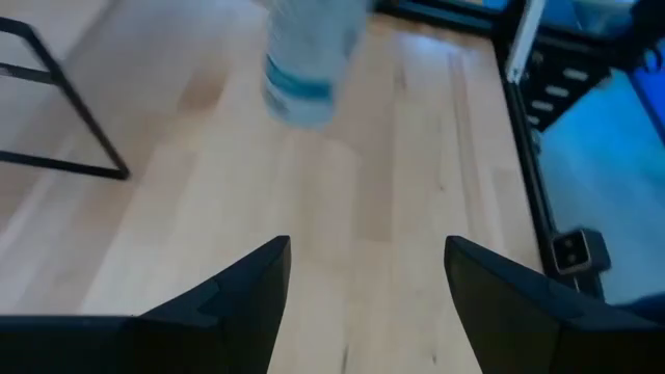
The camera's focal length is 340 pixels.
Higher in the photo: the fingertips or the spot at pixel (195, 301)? The fingertips are higher in the photo.
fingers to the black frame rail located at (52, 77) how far It measures 26.5 centimeters.
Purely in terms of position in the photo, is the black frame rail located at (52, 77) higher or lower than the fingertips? The black frame rail located at (52, 77) is higher in the photo.
